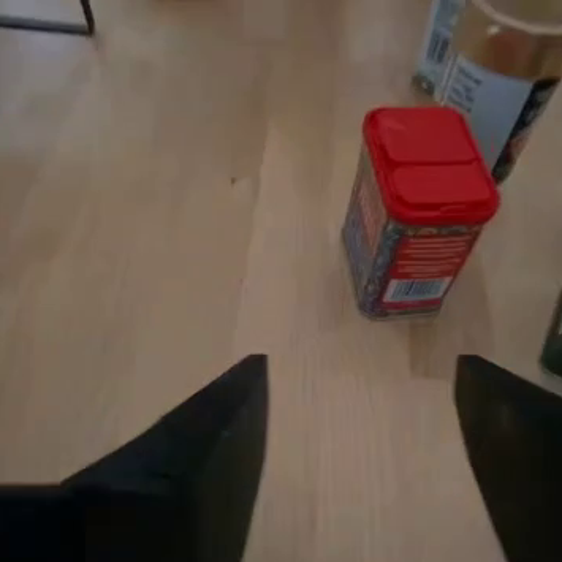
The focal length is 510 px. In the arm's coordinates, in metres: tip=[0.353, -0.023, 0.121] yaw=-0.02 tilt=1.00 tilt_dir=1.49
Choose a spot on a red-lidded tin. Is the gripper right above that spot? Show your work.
Red-lidded tin: at (425, 203)
Where the gripper would land: (313, 519)
Error right in the picture ~ 0.035 m
Error up in the picture ~ 0.097 m
Picture right, in the arm's axes = (cos(yaw), sin(yaw)) = (cos(-0.02), sin(-0.02)) = (1.000, -0.020)
Picture up, in the arm's axes = (-sin(yaw), cos(yaw)) = (0.020, 1.000)
Move = error right * picture right + error up * picture up = 0.035 * (1.000, -0.020) + 0.097 * (0.020, 1.000) = (0.037, 0.096) m
Target = tip + move = (0.353, -0.023) + (0.037, 0.096) = (0.390, 0.073) m
Length of the move = sqrt(0.037**2 + 0.096**2) = 0.103 m
Lined up (within 0.02 m)? 0.103 >= 0.02, so no
